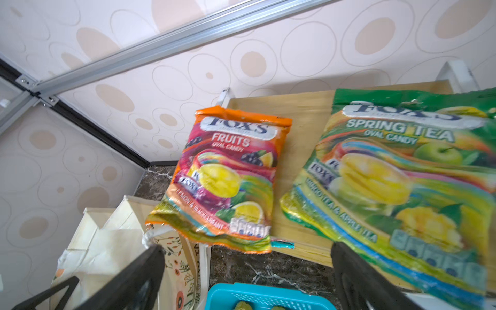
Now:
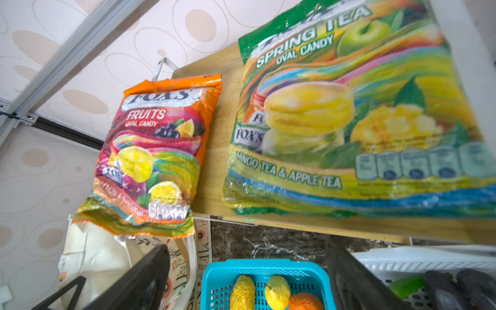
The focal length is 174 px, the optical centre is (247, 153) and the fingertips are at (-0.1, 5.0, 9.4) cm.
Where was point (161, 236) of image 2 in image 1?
[236, 249]
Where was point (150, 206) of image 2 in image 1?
[233, 220]
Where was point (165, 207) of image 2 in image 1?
[248, 224]
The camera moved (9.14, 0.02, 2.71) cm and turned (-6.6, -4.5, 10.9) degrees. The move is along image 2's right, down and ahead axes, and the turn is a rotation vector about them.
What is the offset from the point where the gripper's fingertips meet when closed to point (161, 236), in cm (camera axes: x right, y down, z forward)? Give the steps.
Same point in image 1: (236, 249)
Lens distortion: small
Corrected for the turn = (236, 249) rotated by (6.6, 4.5, -10.9) degrees = (265, 224)
Shift in x = 265 − 161 = 104 px
Pixels from centre = 265 − 247 = 18 px
Depth = (focal length × move right − pixels from centre × move ahead) ÷ shift = (174 × 9.14 − 18 × 2.71) ÷ 104 = (1590.36 − 48.78) ÷ 104 = 1541.58 ÷ 104 = 14.8 cm
Right of the camera ≈ -7.4 cm
Down from the camera ≈ 6.6 cm
From the fingertips = (right, down, depth) − fingertips = (-7.4, 6.6, 14.8) − (-0.1, 5.0, 9.4) = (-7.3, 1.6, 5.4) cm
Between the fingers? no
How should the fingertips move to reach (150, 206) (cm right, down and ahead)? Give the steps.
Same point in image 1: (233, 220)
Lens distortion: small
Corrected for the turn = (233, 220) rotated by (6.6, 4.5, -10.9) degrees = (257, 198)
Shift in x = 257 − 150 = 107 px
Pixels from centre = 257 − 247 = 10 px
Depth = (focal length × move right − pixels from centre × move ahead) ÷ shift = (174 × 9.14 − 10 × 2.71) ÷ 107 = (1590.36 − 27.1) ÷ 107 = 1563.26 ÷ 107 = 14.6 cm
Right of the camera ≈ -8.2 cm
Down from the camera ≈ 4.2 cm
From the fingertips = (right, down, depth) − fingertips = (-8.2, 4.2, 14.6) − (-0.1, 5.0, 9.4) = (-8.1, -0.8, 5.2) cm
Between the fingers? no
